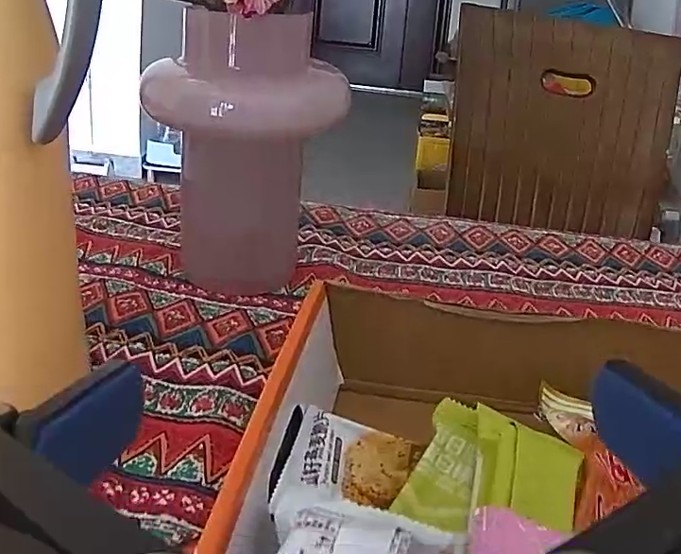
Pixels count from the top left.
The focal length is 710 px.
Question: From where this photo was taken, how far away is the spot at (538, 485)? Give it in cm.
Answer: 27.5 centimetres.

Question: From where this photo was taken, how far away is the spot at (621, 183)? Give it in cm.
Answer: 115.0 centimetres.

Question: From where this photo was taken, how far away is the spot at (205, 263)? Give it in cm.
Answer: 50.9 centimetres.

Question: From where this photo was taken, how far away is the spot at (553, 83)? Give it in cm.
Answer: 112.6 centimetres.

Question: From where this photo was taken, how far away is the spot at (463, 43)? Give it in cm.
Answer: 113.8 centimetres.

